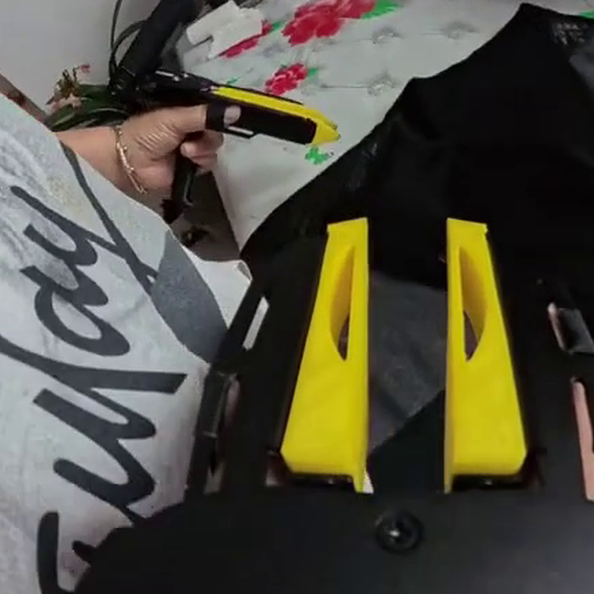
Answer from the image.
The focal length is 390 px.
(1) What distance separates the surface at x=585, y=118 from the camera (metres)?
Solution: Roughly 0.287 metres
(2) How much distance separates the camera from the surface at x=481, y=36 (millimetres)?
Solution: Roughly 430 millimetres
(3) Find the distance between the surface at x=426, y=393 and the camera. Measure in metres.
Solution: Roughly 0.293 metres
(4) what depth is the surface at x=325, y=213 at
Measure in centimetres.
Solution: Roughly 42.7 centimetres
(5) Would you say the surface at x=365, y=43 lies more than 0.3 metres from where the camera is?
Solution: Yes
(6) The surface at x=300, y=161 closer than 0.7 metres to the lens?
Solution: Yes
